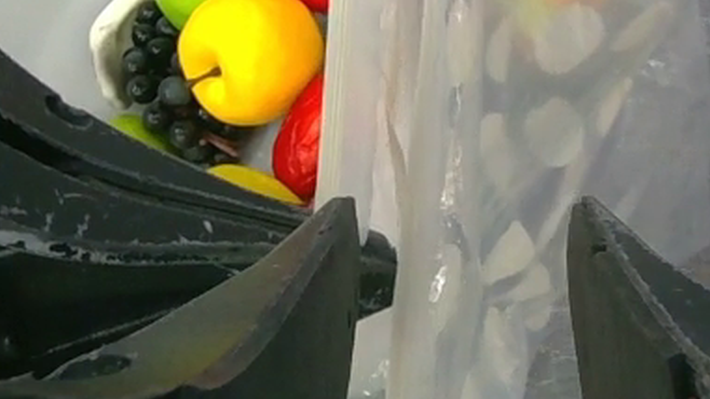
Operator: how wide is the fruit at (252, 34), more than 120 mm? Reply YES or NO.
Robot: NO.
Operator: depth of the fruit at (252, 34)
Robot: Around 426 mm.
